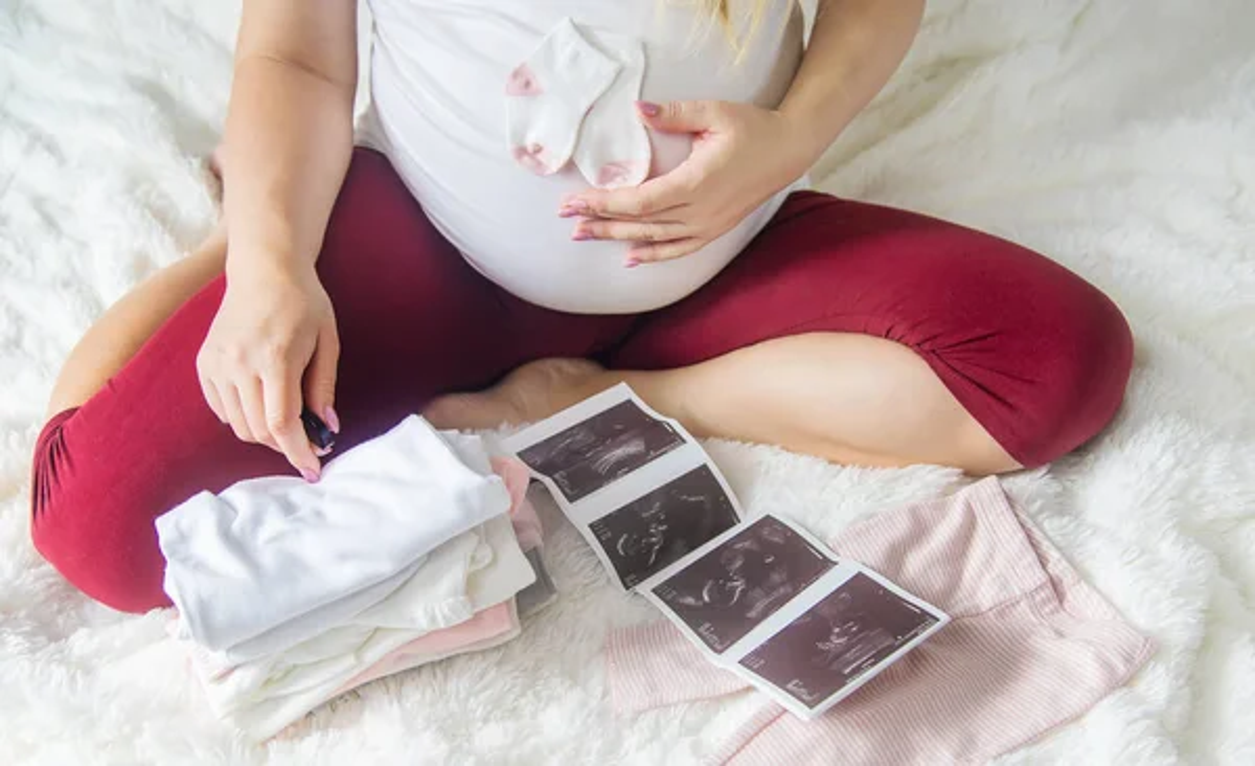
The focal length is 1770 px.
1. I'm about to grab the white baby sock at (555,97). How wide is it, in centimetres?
For the white baby sock at (555,97), the width is 5.2 centimetres.
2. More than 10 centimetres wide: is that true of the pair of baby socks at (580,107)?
nope
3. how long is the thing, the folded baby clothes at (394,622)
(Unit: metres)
At full length, the folded baby clothes at (394,622) measures close to 0.211 metres.
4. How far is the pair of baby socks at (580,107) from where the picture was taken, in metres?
In this image, the depth of the pair of baby socks at (580,107) is roughly 1.084 metres.
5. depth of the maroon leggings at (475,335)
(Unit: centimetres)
The range from the camera to the maroon leggings at (475,335) is 122.0 centimetres.
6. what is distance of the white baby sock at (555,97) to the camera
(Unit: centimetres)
From the lens, the white baby sock at (555,97) is about 108.6 centimetres away.
